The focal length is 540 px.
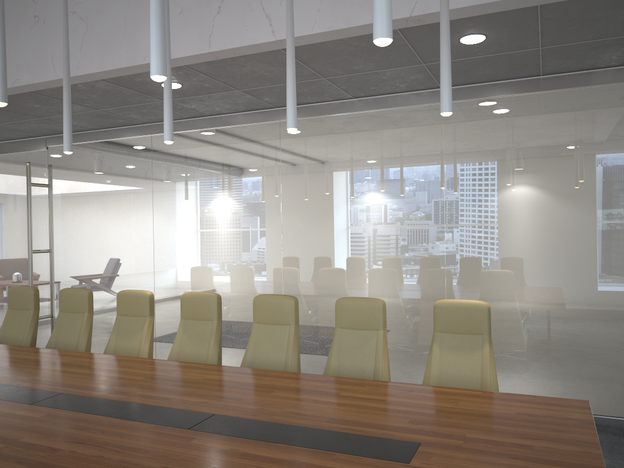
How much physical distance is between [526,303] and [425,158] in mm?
1878

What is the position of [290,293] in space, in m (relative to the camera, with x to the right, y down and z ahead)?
(-0.26, 0.73, 6.68)

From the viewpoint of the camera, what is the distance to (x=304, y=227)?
6604 millimetres

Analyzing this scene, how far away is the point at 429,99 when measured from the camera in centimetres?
595

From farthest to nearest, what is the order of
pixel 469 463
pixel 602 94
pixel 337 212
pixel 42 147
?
pixel 42 147, pixel 337 212, pixel 602 94, pixel 469 463

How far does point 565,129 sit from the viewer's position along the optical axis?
17.8ft

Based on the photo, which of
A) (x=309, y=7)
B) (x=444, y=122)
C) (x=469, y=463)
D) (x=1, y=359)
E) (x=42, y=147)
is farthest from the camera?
(x=42, y=147)

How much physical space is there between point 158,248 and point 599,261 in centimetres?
541

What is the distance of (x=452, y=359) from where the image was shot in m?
4.18

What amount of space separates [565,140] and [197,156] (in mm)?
4450

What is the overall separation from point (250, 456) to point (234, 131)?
507 centimetres

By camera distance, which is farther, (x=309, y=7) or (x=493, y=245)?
(x=493, y=245)

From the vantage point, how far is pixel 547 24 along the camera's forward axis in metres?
4.10

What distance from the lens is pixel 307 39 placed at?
4.31 metres

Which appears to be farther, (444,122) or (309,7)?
(444,122)

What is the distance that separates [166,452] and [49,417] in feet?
3.25

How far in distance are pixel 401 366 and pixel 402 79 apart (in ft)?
10.3

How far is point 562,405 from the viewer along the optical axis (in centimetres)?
323

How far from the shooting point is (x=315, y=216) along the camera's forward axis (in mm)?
6539

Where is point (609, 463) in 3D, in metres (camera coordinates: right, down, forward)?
(2.46, 1.90, 4.47)

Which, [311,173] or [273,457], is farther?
[311,173]

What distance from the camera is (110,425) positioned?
302 cm

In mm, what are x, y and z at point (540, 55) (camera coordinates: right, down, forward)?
(2040, -1593, 4830)
